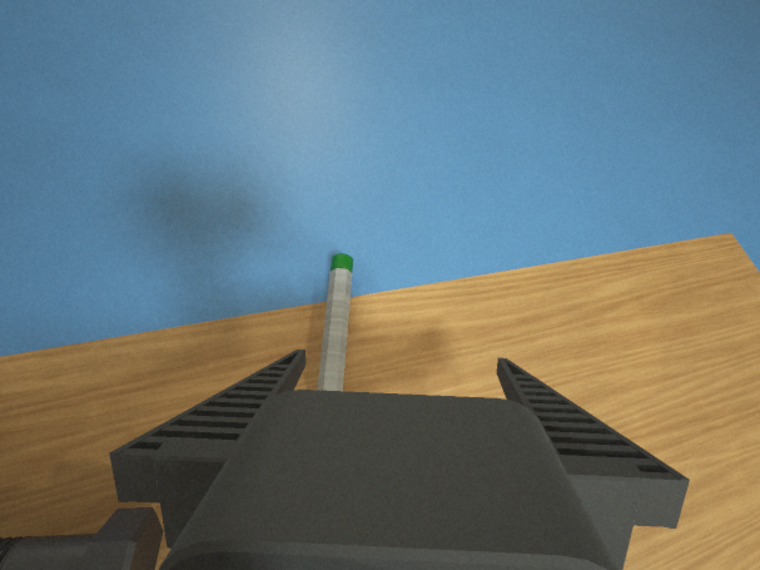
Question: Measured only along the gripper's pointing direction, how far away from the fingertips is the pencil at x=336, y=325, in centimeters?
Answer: That'd be 3 cm.

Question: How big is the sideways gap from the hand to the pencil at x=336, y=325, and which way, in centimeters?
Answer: Roughly 3 cm to the left.

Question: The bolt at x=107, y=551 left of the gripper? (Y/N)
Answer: Y.

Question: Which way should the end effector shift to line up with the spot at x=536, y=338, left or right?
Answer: That's right.

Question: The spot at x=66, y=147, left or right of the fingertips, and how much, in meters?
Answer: For the spot at x=66, y=147: 0.17 m to the left.

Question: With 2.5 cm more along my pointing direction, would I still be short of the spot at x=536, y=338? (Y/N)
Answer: Y.

